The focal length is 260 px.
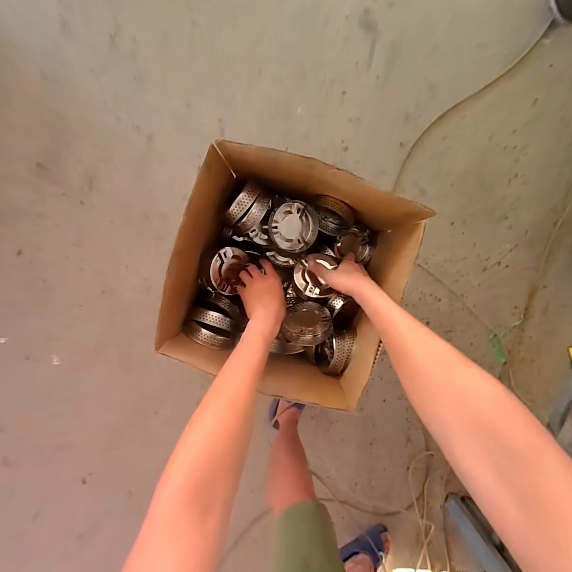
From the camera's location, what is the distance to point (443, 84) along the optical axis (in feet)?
2.858

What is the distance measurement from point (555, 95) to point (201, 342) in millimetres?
1369

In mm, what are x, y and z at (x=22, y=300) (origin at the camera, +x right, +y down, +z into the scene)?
(-921, 52, 892)

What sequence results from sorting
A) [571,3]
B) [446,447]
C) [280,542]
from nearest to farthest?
[446,447]
[280,542]
[571,3]

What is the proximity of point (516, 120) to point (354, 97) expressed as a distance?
564mm

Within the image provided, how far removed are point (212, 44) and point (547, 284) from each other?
143.6 cm

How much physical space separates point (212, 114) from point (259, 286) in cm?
68.7

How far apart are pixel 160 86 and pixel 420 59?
862 millimetres

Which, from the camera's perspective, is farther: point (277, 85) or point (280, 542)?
point (277, 85)

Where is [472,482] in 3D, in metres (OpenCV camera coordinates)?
(0.158, 0.167, 0.216)

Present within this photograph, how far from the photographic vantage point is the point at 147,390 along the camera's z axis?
0.983 metres

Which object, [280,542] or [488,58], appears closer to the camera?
[280,542]

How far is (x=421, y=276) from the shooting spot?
917 mm

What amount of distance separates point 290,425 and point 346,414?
0.921ft

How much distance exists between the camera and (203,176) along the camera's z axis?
0.397 metres

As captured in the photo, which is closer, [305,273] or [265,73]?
[305,273]

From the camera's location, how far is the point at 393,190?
86.3 cm

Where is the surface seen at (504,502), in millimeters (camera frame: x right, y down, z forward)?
(163, 162, 191)

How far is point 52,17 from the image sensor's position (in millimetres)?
786

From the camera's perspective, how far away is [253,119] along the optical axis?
82.3cm

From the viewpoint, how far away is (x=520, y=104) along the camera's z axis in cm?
87.3

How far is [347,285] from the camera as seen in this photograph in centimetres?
42.7

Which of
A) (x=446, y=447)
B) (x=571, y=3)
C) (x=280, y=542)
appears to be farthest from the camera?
(x=571, y=3)
